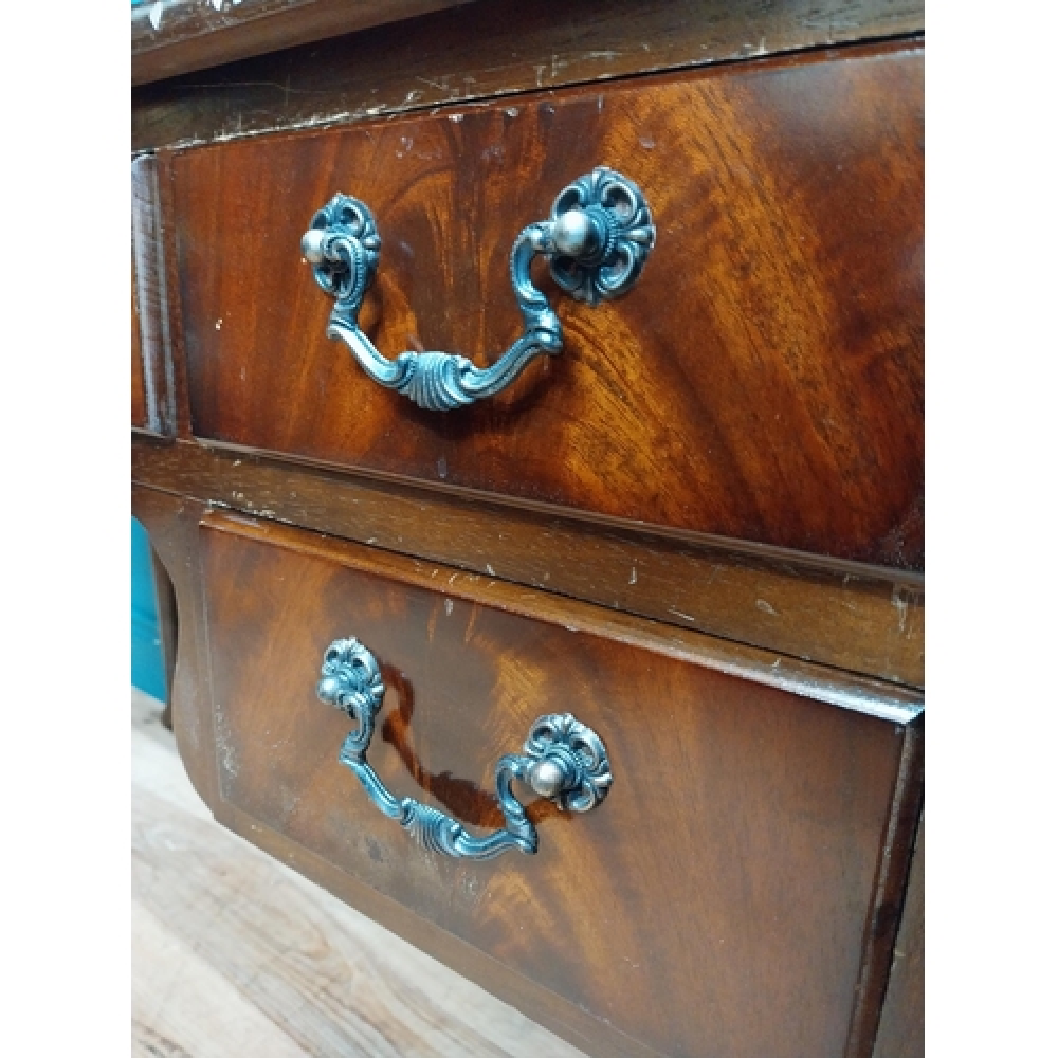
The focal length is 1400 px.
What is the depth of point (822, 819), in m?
0.423
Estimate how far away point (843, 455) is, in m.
0.396
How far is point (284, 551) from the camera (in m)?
0.553
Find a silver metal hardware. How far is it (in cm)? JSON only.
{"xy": [572, 252], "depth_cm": 41.0}
